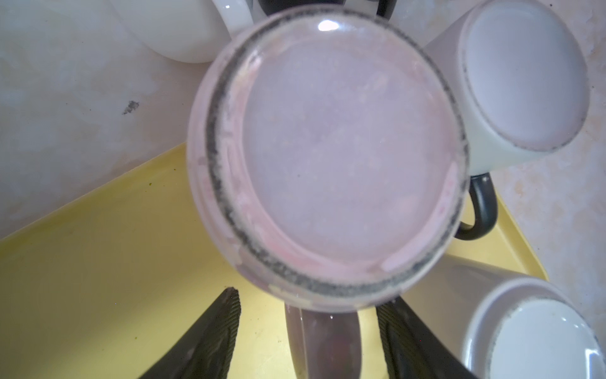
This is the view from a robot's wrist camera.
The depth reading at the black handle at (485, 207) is 12.7 cm.
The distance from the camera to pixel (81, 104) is 15.1 cm.
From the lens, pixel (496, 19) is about 9.0 cm away.
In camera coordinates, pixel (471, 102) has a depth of 8.5 cm.
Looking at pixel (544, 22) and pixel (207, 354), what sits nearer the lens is pixel (207, 354).
